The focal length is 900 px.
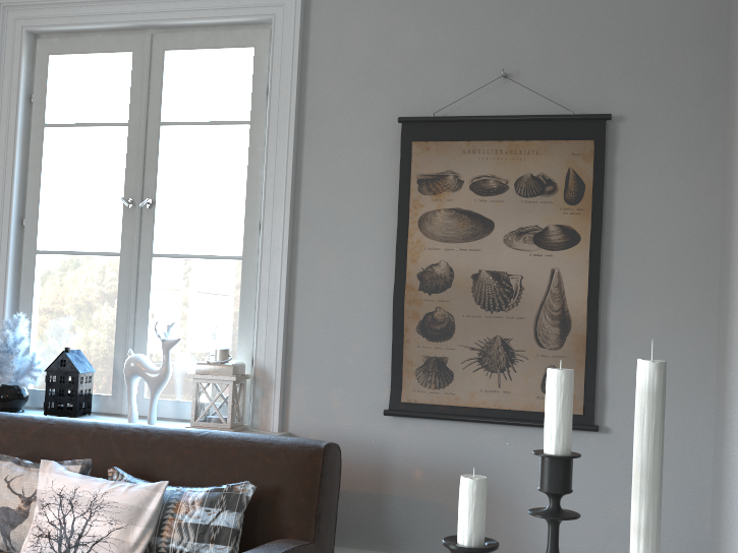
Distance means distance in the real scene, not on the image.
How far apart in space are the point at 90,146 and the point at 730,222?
2.63 metres

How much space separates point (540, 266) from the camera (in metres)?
3.26

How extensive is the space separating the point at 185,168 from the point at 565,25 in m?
1.63

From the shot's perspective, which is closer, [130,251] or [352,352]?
[352,352]

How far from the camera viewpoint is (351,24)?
3575mm

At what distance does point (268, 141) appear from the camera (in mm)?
3635

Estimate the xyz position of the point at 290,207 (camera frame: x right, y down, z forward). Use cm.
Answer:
(-31, -27, 356)

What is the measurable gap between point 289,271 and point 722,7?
1861mm

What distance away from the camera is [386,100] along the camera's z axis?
138 inches

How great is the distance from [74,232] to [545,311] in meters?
2.05

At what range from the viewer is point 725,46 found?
3.16m

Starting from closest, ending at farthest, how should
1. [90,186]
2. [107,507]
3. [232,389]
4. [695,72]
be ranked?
[107,507] < [695,72] < [232,389] < [90,186]

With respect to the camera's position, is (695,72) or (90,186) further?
(90,186)

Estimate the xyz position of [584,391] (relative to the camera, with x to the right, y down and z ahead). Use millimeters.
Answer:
(767, 410, 3182)

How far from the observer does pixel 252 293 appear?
12.0 feet

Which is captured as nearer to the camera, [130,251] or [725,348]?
[725,348]

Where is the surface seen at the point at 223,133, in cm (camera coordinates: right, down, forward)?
(-60, -59, 376)

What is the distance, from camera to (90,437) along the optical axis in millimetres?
3109

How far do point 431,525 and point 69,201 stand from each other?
2.06 meters

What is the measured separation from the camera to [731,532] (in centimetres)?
240

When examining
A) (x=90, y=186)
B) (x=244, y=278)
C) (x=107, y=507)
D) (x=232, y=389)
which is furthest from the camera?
(x=90, y=186)

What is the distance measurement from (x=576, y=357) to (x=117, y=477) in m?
1.61

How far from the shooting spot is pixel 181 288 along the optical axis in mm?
3765
